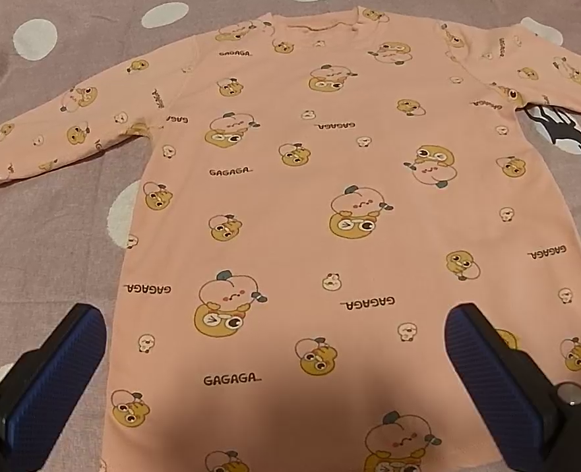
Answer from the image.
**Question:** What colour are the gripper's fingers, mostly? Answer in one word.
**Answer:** Black

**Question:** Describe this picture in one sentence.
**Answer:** A long-sleeved peach top printed with cartoon characters and the word "GAGAGA" lies spread out on a greyish cloth with pale dots, with two dark gripper fingers at the lower left and right.

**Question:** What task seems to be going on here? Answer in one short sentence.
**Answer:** The gripper seems to be about to handle or fold a garment that is laid out flat.

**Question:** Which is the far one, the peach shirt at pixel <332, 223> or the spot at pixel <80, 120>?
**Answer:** I think the spot at pixel <80, 120>.

